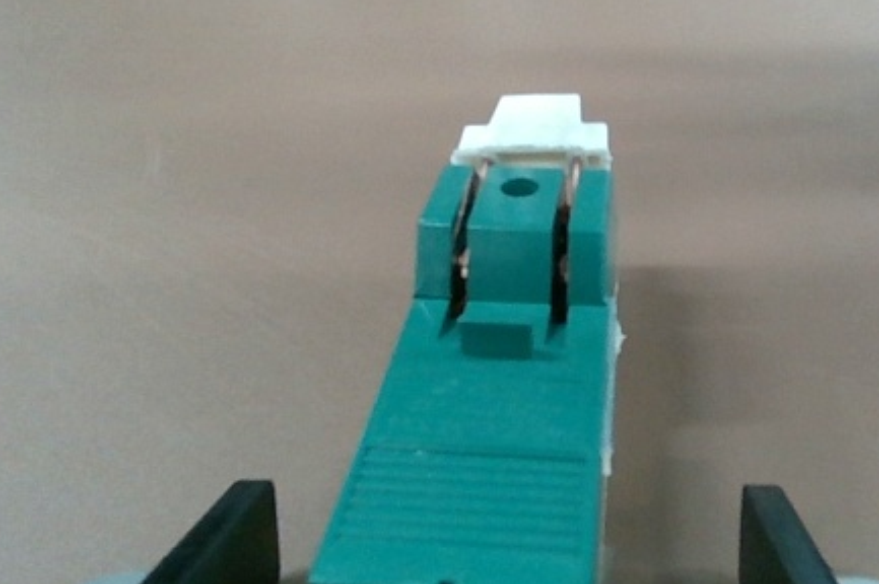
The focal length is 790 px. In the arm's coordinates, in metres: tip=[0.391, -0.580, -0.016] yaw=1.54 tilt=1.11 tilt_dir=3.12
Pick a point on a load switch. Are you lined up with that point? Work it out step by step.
Load switch: at (500, 449)
Where the gripper would land, going straight down: (509, 528)
Error right in the picture ~ 0.001 m
Error up in the picture ~ -0.013 m (measured in the arm's xy plane; from this camera angle, the point appears above the landing spot)
Picture right, in the arm's axes = (cos(yaw), sin(yaw)) = (cos(1.54), sin(1.54)) = (0.031, 1.000)
Picture up, in the arm's axes = (-sin(yaw), cos(yaw)) = (-1.000, 0.031)
Move = error right * picture right + error up * picture up = 0.001 * (0.031, 1.000) + (-0.013) * (-1.000, 0.031) = (0.013, 0.001) m
Target = tip + move = (0.391, -0.580) + (0.013, 0.001) = (0.404, -0.579) m
Distance to move = sqrt(0.013**2 + 0.001**2) = 0.013 m
Lined up (within 0.02 m)? 0.013 < 0.02, so yes
